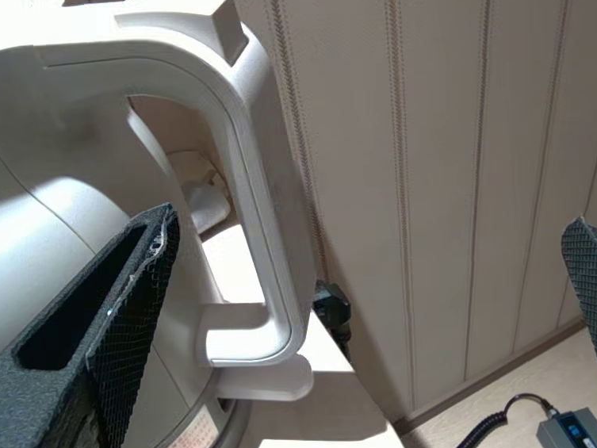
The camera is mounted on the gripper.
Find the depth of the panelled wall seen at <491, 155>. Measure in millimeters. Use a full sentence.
Looking through the camera, the panelled wall seen at <491, 155> is about 669 mm away.

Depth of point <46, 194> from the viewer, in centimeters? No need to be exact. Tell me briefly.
The camera sees point <46, 194> at a depth of 16 cm.

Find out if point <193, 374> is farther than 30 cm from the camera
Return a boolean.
False

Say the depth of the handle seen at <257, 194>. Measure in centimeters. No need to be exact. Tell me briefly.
The handle seen at <257, 194> sits 16 cm from the camera.

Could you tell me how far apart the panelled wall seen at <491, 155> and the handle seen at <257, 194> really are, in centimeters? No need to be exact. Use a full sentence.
Measured in 3D, the distance from the panelled wall seen at <491, 155> to the handle seen at <257, 194> is 59 cm.

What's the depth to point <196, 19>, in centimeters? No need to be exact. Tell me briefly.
In camera coordinates, point <196, 19> has a depth of 13 cm.

